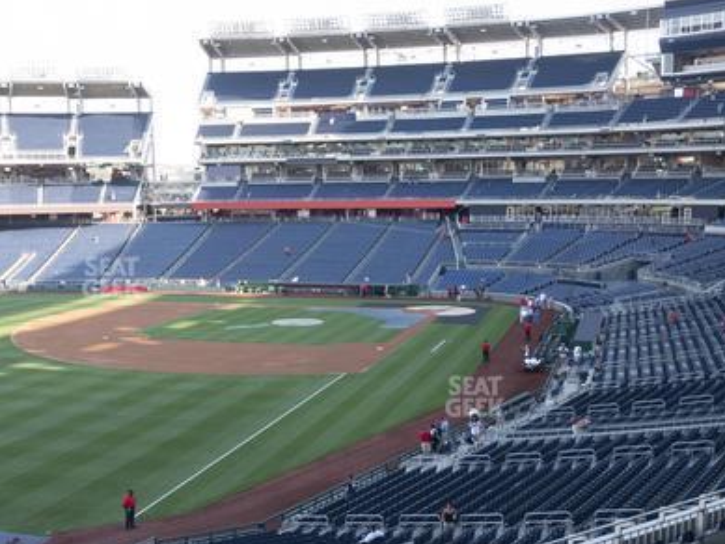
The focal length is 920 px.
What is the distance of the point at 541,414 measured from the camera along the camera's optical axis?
3038 cm

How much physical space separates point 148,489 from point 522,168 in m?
60.4

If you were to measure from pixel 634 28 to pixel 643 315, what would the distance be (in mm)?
41859

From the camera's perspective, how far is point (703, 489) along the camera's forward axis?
16.5m

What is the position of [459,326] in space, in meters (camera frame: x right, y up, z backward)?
(5.36, -3.09, -51.50)

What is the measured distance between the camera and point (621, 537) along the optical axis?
11.7m

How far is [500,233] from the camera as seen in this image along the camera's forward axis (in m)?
73.6

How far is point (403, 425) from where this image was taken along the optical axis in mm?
31915

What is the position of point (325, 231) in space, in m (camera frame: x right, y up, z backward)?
(-3.23, 3.40, -78.77)

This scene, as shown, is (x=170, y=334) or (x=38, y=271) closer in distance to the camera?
(x=170, y=334)

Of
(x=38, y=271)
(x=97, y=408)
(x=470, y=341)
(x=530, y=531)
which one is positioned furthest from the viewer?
(x=38, y=271)

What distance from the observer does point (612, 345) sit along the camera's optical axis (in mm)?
38366

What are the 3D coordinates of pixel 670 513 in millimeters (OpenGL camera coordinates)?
(4477, -3533, -13605)

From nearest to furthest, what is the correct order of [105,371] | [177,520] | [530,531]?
1. [530,531]
2. [177,520]
3. [105,371]

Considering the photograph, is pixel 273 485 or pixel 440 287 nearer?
pixel 273 485

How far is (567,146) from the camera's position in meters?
76.2

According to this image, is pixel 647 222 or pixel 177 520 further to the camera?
pixel 647 222

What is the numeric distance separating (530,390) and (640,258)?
27.7 metres

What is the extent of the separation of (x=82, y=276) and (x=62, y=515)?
179ft

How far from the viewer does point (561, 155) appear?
76.0 meters

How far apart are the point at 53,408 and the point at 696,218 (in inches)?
1939

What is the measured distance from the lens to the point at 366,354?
44.1 meters

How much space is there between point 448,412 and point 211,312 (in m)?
29.0
